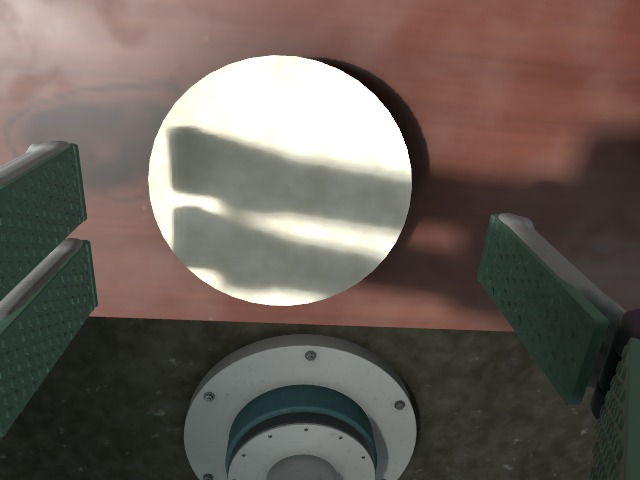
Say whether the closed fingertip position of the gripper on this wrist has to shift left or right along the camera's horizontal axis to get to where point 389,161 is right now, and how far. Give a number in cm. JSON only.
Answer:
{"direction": "right", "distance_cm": 4.0}

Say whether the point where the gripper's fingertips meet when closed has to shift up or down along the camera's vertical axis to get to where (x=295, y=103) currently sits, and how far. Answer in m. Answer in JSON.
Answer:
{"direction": "up", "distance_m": 0.060}

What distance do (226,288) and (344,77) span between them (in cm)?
11.2

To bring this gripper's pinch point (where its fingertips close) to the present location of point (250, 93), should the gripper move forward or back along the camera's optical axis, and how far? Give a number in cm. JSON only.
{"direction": "forward", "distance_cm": 4.0}

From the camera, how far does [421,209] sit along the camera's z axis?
0.866 ft

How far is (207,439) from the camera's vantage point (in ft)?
4.08

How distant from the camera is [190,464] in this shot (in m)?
1.27

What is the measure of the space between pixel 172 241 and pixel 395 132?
111 millimetres

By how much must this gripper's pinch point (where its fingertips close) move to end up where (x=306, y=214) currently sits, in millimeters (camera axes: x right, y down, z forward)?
(4, -15, 65)

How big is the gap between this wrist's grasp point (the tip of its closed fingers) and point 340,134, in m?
0.07

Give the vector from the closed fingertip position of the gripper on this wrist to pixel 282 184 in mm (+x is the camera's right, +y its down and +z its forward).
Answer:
(-7, -28, 59)

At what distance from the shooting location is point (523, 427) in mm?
1335

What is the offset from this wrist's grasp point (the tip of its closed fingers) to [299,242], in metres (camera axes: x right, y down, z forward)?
(0.000, -0.002, 0.070)

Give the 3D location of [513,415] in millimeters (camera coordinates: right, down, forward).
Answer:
(487, 442, 1317)

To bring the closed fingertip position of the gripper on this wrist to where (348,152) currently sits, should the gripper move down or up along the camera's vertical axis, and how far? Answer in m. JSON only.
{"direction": "up", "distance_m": 0.042}

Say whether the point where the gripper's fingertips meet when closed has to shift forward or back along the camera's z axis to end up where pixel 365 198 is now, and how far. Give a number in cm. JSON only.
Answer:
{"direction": "forward", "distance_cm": 6.1}

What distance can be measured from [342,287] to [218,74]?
0.368ft

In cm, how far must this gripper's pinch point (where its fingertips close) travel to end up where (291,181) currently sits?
6.6

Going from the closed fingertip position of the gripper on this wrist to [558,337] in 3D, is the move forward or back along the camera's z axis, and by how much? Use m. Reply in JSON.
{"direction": "back", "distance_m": 0.038}

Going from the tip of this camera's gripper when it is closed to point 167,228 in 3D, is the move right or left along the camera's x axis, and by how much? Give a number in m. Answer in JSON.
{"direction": "left", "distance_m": 0.059}
